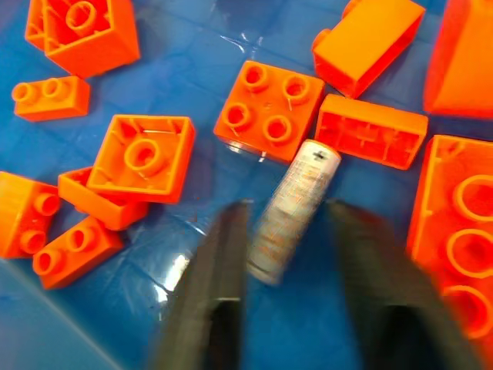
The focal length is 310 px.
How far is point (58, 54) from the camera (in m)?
0.133
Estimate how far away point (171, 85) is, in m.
0.141
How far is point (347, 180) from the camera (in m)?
0.112
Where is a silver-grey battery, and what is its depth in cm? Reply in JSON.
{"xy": [296, 209], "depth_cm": 9.9}
